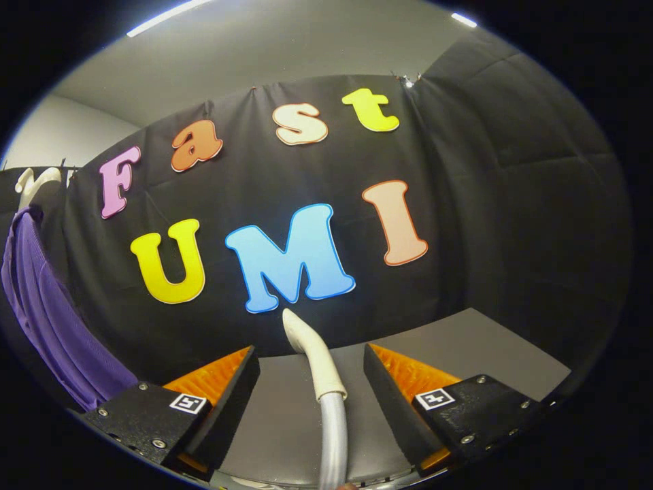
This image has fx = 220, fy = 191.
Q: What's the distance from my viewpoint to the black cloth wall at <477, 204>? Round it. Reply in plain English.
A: About 59 cm from the camera.
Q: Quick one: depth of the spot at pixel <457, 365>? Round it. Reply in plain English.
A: Roughly 22 cm.
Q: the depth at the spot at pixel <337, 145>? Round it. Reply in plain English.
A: The camera is 70 cm from the spot at pixel <337, 145>.
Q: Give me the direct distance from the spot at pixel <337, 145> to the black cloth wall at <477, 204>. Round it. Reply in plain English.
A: roughly 52 cm
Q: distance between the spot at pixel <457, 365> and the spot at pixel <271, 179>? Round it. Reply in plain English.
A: My estimate is 71 cm.
